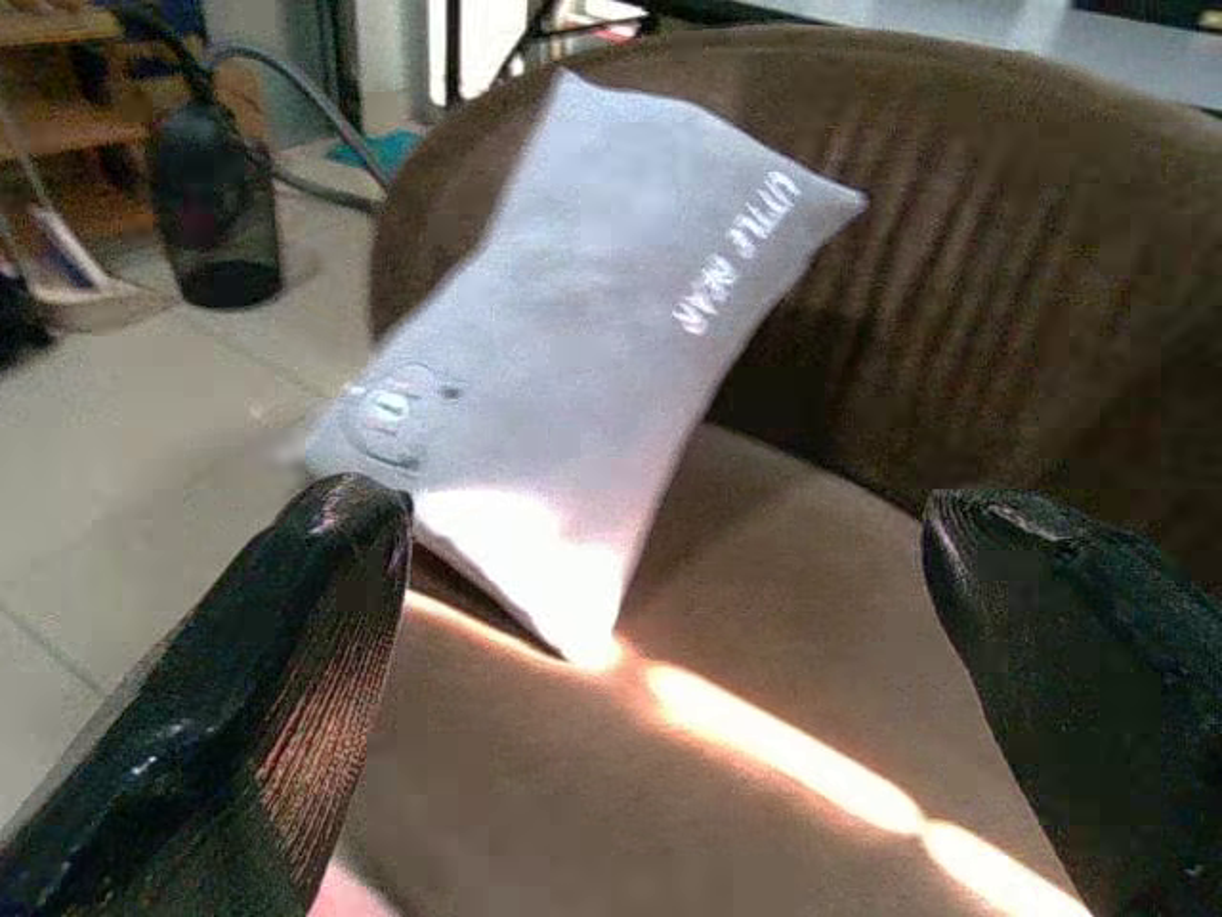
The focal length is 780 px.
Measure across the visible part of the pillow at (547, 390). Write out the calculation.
Real size ≈ 37.3 cm
Opposite edges: (449, 563), (706, 114)
Apparent size = sqrt((706 - 449)^2 + (563 - 114)^2) = 517 px
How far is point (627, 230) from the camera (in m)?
0.528
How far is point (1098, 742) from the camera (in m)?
0.071
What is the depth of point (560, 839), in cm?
43.6
